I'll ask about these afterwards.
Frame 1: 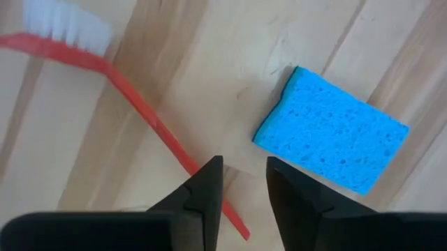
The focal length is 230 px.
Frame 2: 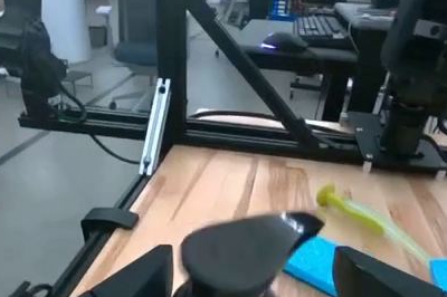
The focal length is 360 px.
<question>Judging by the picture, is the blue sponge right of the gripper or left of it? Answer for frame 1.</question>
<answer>right</answer>
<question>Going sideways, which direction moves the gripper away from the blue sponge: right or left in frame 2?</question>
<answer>left</answer>
